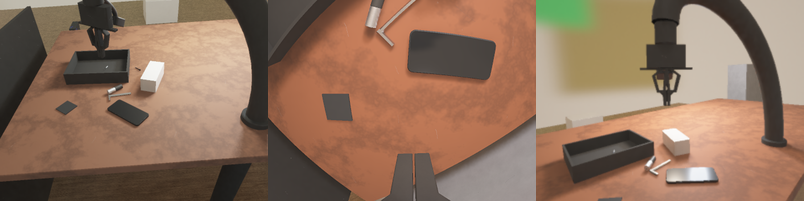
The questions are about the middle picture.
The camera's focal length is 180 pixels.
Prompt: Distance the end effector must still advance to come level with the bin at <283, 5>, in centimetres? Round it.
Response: 21 centimetres.

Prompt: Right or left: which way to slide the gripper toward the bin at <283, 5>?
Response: Left.

